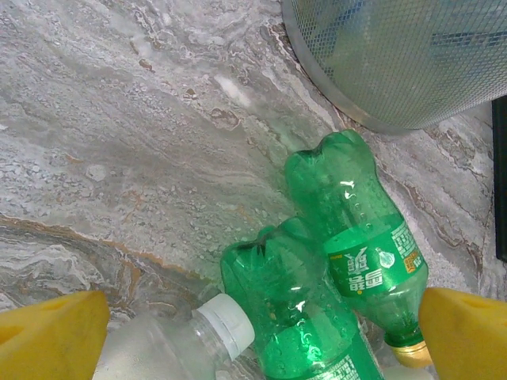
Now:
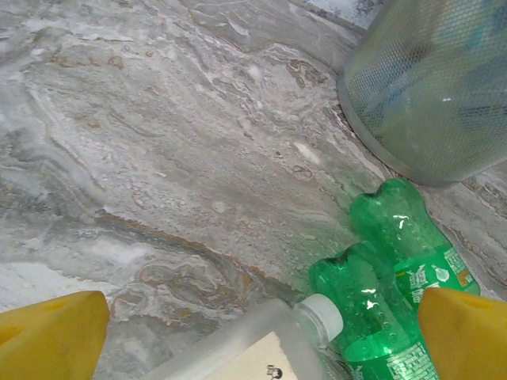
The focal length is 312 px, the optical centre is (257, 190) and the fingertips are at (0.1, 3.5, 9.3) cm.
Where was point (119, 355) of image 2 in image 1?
out of view
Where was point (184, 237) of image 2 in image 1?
[38, 221]
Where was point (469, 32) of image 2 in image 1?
out of view
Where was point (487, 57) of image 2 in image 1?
out of view
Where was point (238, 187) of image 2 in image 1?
[127, 142]
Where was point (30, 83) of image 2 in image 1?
out of view
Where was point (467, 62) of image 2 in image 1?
out of view
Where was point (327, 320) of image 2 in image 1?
[230, 334]
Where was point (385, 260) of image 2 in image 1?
[316, 245]
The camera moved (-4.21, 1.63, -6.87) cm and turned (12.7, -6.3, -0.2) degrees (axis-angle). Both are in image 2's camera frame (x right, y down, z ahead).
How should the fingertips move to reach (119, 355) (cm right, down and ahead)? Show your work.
In image 1: out of view, so can't triangulate
Depth by eye ≈ 18.7 cm
Right of the camera ≈ -8.4 cm
Down from the camera ≈ 10.1 cm
Offset = (right, down, depth) - fingertips = (-8.4, 10.1, 18.7) - (0.1, 3.5, 9.3) = (-8.5, 6.6, 9.4) cm
Between the fingers? no
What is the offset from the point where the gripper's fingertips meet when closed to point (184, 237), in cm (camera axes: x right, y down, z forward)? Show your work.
In image 1: (38, 221)
Lens distortion: small
Without the rotation = (38, 221) rotated by (-12.7, 6.3, 0.2) degrees = (77, 288)
Disparity in x = 77 - 184 = -107 px
Pixels from centre = 77 - 257 = -180 px
Depth = (focal length * move right - pixels from centre * move ahead) / disparity = (312 * (-4.21) - (-180) * (-6.87)) / (-107) = (-1313.52 - 1236.6) / (-107) = -2550.12 / (-107) = 23.8 cm
Right of the camera = (x - centre x) * depth / focal length = (184 - 257) * 23.8 / 312 = -5.6 cm
Down from the camera = (y - centre y) * depth / focal length = (237 - 190) * 23.8 / 312 = 3.6 cm
Offset = (right, down, depth) - fingertips = (-5.6, 3.6, 23.8) - (0.1, 3.5, 9.3) = (-5.7, 0.1, 14.5) cm
Between the fingers? no
